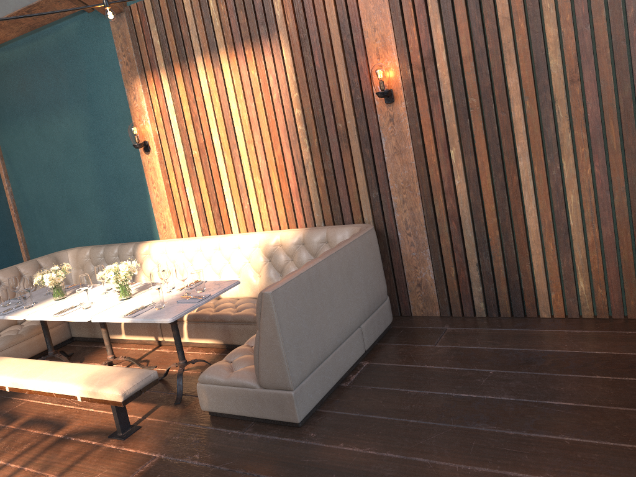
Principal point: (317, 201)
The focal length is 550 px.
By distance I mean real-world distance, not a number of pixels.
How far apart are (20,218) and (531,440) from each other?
6.74m

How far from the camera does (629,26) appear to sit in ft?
11.4

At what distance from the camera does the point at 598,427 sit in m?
2.74

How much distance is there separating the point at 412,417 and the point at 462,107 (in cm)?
223

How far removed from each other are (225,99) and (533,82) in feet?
8.87

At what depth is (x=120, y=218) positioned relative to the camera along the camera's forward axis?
6264 millimetres

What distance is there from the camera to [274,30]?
4719 millimetres

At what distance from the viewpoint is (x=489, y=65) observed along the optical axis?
13.1 ft

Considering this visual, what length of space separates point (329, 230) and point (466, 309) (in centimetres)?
129

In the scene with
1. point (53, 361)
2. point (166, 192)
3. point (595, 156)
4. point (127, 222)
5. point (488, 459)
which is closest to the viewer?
point (488, 459)

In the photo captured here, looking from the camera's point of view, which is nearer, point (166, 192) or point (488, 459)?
point (488, 459)

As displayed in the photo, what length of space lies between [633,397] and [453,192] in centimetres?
185

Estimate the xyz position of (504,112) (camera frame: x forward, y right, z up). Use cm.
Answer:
(396, 134, 64)

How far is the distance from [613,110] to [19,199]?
22.3ft

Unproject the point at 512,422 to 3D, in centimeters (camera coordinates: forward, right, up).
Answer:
(291, 103, -117)

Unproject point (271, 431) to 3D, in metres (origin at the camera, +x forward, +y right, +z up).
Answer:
(3.27, -0.28, -1.37)

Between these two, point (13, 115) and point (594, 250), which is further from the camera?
point (13, 115)

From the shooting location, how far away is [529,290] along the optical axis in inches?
163

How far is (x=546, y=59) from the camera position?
3769mm

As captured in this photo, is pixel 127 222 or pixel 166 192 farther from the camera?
pixel 127 222

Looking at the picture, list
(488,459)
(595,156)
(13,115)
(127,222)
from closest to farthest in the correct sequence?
(488,459), (595,156), (127,222), (13,115)

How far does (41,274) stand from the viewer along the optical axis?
473 centimetres

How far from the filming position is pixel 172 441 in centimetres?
337
